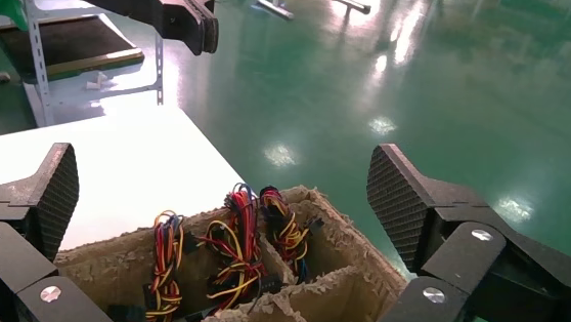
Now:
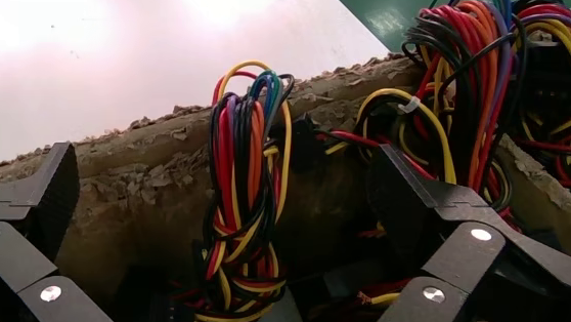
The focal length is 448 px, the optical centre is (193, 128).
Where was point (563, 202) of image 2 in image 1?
[279, 261]
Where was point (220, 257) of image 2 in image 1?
[156, 284]
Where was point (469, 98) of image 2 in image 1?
[241, 224]
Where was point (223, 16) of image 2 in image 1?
[145, 166]
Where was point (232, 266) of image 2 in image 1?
[161, 288]
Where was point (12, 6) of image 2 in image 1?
out of view
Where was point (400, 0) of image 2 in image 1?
[279, 145]
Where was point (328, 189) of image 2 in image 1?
[201, 265]
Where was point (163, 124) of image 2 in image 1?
[133, 234]
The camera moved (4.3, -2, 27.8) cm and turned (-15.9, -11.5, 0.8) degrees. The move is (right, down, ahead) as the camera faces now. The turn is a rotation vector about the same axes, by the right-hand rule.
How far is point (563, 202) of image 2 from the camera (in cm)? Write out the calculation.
Same point in image 1: (279, 261)
Lens distortion: small
Without the rotation = (279, 261) rotated by (15.9, 11.5, -0.8) degrees = (373, 135)
Shift in x = 373 - 563 = -190 px
Pixels from centre = 373 - 193 = 180 px
Depth = (focal length * move right - pixels from centre * move ahead) / shift = (448 * 4.3 - 180 * 27.8) / (-190) = (1926.4 - 5004) / (-190) = -3077.6 / (-190) = 16.2 cm
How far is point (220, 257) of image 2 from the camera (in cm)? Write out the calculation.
Same point in image 1: (156, 284)
Lens distortion: small
Without the rotation = (156, 284) rotated by (15.9, 11.5, -0.8) degrees = (248, 154)
Shift in y = 154 - 257 = -103 px
Pixels from centre = 154 - 128 = 26 px
Depth = (focal length * move down - pixels from centre * move ahead) / shift = (448 * (-2) - 26 * 27.8) / (-103) = (-896 - 722.8) / (-103) = -1618.8 / (-103) = 15.7 cm
